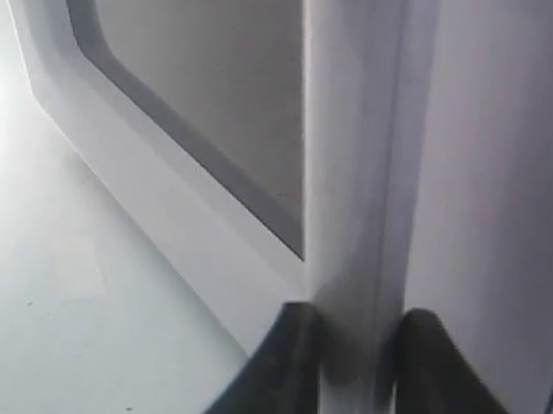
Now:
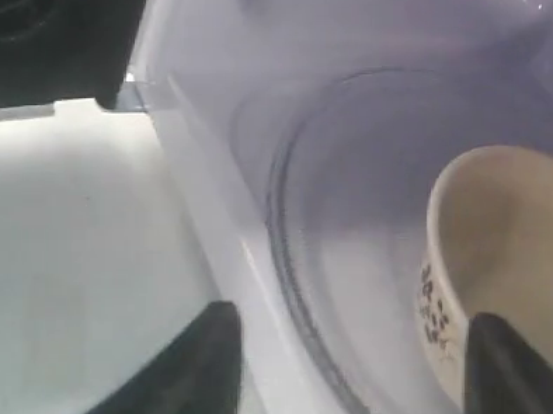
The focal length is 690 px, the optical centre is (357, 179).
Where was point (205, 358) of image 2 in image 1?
on the gripper
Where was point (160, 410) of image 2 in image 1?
on the gripper
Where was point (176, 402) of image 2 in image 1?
on the gripper
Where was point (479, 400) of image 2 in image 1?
on the gripper
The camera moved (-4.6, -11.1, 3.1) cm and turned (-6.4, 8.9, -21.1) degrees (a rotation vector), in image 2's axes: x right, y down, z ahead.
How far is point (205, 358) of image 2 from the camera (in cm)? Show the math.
In image 1: it moves with the camera, so can't triangulate
Depth by eye ≈ 9.3 cm
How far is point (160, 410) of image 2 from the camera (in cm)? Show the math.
In image 1: it moves with the camera, so can't triangulate
Depth by eye ≈ 8.1 cm
